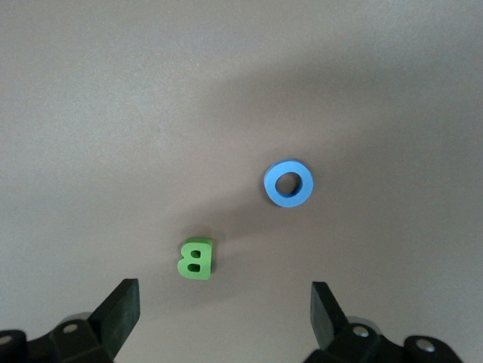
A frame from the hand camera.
What size is the green letter at [195, 262] along its longest edge? [cm] Round it. Digits only. -> 3
how wide is the green letter at [195, 262], more than 3.2 cm? -> no
What's the distance to the green letter at [195, 262] from the camera position? [cm] Round it. Digits only. -> 22
